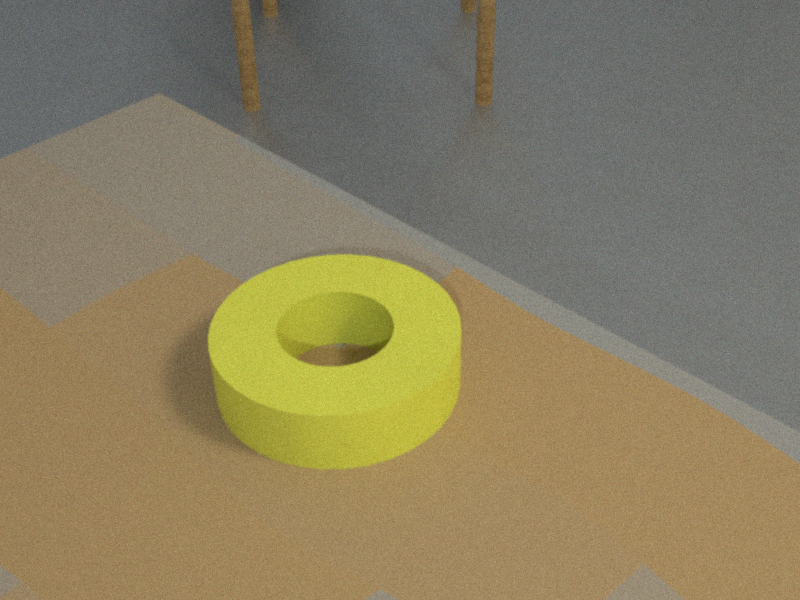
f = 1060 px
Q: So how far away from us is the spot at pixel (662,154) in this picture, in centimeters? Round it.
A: about 160 cm
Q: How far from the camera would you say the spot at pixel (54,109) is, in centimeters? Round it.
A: about 175 cm
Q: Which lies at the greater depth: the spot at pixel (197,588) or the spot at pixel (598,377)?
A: the spot at pixel (598,377)
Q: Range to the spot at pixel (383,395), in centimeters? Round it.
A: about 27 cm
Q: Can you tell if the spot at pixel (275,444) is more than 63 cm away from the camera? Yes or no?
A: no
